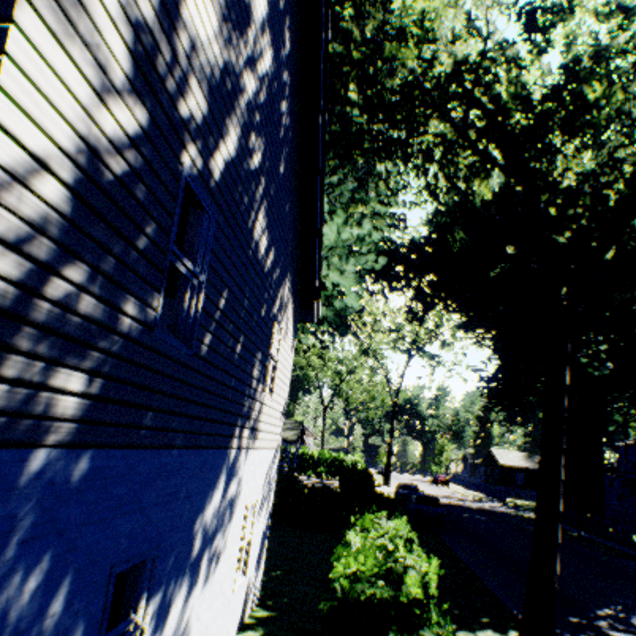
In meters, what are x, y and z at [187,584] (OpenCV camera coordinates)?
(-1.60, 3.27, 5.82)

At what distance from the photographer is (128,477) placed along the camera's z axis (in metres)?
4.09

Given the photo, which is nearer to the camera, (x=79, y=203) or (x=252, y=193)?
(x=79, y=203)

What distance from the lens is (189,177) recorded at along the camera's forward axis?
490 cm

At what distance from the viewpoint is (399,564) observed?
6972mm

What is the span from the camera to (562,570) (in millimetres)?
19337

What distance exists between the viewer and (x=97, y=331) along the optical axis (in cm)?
349

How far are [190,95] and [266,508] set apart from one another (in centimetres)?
866

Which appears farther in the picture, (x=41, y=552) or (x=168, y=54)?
(x=168, y=54)

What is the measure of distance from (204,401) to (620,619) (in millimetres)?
14425

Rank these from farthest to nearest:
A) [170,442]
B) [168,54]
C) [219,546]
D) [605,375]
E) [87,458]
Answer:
[605,375] > [219,546] > [170,442] > [168,54] > [87,458]

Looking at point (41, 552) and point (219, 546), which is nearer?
point (41, 552)

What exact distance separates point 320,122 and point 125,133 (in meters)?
6.86

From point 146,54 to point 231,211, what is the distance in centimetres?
248

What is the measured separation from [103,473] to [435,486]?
73274mm

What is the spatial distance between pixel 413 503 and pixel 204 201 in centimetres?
2643

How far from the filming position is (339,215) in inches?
588

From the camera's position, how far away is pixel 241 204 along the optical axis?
673cm

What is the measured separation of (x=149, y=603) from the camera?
4.68 m

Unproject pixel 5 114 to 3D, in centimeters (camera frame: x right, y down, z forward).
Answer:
(-149, -94, 258)

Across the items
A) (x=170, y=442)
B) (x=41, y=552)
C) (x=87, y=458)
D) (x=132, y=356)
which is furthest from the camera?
(x=170, y=442)

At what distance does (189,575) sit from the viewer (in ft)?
19.2

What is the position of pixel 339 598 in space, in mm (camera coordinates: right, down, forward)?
(242, 3243, 5438)
